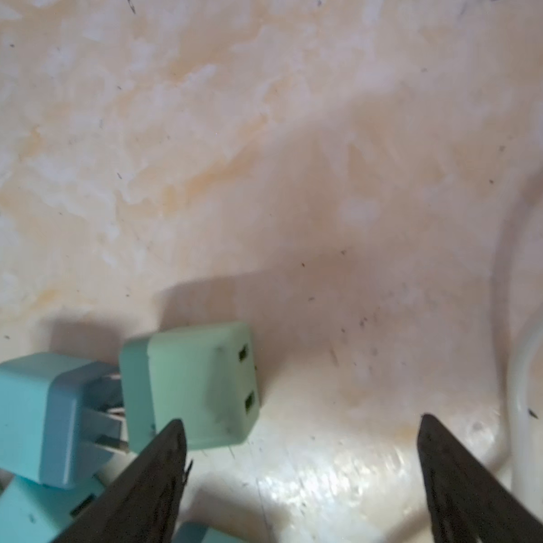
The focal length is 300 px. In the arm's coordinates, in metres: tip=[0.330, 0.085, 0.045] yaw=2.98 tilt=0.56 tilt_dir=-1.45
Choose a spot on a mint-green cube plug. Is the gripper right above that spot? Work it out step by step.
Mint-green cube plug: at (193, 385)
Spot straight below the gripper: (309, 398)
Gap right in the image: about -0.040 m
Gap up in the image: about 0.010 m
Image right, in the arm's axes = (cos(yaw), sin(yaw)) = (cos(2.98), sin(2.98)) = (-0.987, 0.161)
Image up, in the arm's axes = (-sin(yaw), cos(yaw)) = (-0.161, -0.987)
Move = gap right * image right + gap up * image up = -0.040 * (-0.987, 0.161) + 0.010 * (-0.161, -0.987) = (0.038, -0.016) m
Goal = tip + move = (0.330, 0.085) + (0.038, -0.016) = (0.368, 0.069) m
Length of the move = sqrt(0.038^2 + (-0.016)^2) = 0.041 m
Lined up (within 0.02 m)? 0.041 >= 0.02, so no
